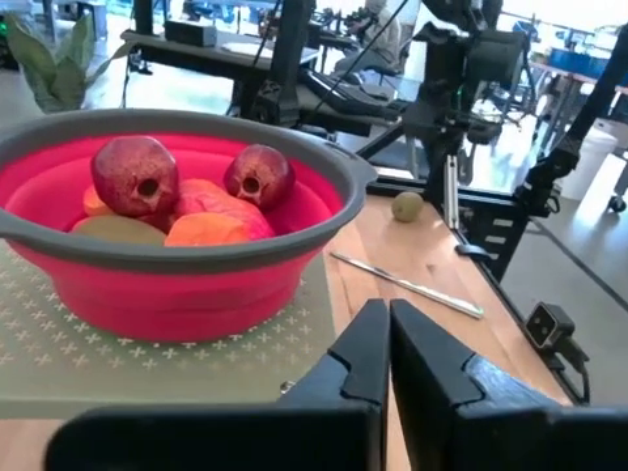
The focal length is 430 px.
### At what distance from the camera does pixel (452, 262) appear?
around 0.68 meters

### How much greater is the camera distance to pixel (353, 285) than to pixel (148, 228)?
around 0.34 meters

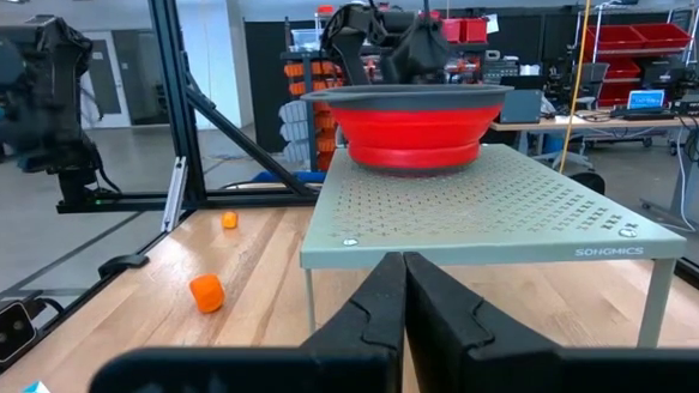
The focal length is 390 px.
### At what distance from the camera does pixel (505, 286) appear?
around 0.45 meters

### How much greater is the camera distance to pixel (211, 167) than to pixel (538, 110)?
around 2.13 meters

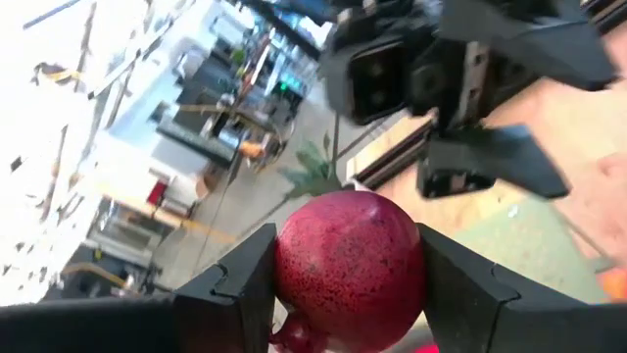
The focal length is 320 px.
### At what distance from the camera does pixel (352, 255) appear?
around 0.08 meters

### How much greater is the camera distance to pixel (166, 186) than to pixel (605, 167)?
around 4.49 meters

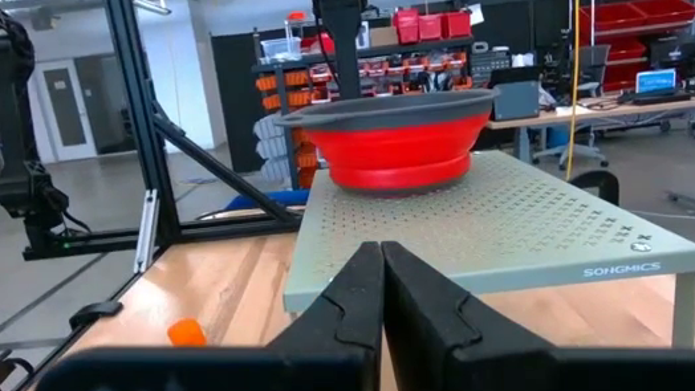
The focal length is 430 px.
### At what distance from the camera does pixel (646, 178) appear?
around 3.44 meters

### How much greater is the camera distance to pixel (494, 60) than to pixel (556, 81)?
around 0.71 meters

